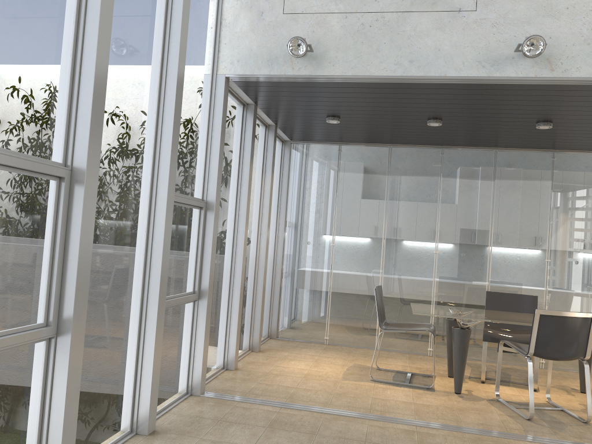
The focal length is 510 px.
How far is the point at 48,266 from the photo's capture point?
8.04 ft

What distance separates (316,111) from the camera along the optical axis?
17.5 ft

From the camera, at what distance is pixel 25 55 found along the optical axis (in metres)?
2.22

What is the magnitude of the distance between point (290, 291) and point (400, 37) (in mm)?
3858

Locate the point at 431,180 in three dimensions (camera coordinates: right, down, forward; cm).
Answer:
(176, -54, 664)

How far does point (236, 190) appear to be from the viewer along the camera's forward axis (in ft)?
17.0

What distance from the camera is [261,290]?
606cm

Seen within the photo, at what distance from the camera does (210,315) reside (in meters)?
4.35

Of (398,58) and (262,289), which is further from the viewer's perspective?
(262,289)

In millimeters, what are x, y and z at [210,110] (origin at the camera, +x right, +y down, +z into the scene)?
(-727, -947, 4339)

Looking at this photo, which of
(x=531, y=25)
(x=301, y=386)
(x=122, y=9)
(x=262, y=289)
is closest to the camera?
(x=122, y=9)

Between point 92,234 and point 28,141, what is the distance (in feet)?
1.80

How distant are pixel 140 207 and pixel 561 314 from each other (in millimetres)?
3418

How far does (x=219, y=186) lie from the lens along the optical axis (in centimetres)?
437

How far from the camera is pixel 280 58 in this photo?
4255mm

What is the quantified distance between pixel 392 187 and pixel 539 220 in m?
1.85

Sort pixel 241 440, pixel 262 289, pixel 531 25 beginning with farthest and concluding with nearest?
pixel 262 289 > pixel 531 25 > pixel 241 440

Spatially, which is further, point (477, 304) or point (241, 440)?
point (477, 304)

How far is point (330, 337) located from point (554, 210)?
3.23 metres

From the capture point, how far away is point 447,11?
4.02 m

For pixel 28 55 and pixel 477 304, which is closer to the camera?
pixel 28 55

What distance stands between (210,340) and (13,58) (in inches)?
124

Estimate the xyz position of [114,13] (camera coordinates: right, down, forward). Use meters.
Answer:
(-1.01, -1.17, 2.87)
